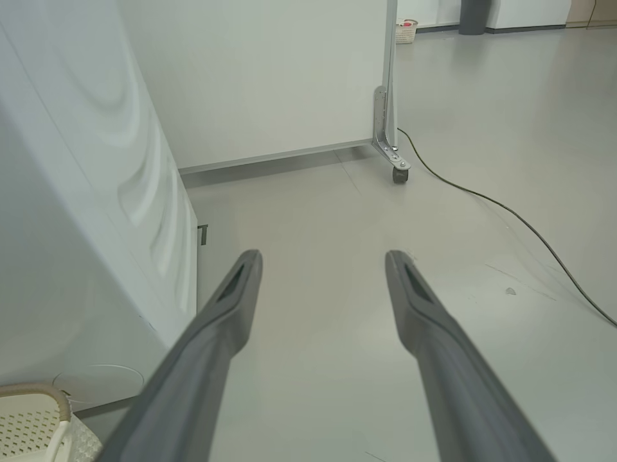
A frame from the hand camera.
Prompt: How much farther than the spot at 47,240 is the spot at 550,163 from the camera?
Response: about 66 centimetres

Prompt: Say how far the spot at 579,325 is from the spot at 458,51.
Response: about 219 centimetres

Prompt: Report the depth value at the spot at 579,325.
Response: about 52 centimetres

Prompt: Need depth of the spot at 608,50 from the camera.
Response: about 193 centimetres

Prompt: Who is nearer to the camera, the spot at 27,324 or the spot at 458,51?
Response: the spot at 27,324

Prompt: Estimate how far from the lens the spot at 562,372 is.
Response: about 46 centimetres

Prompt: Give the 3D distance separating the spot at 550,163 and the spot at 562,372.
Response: about 71 centimetres

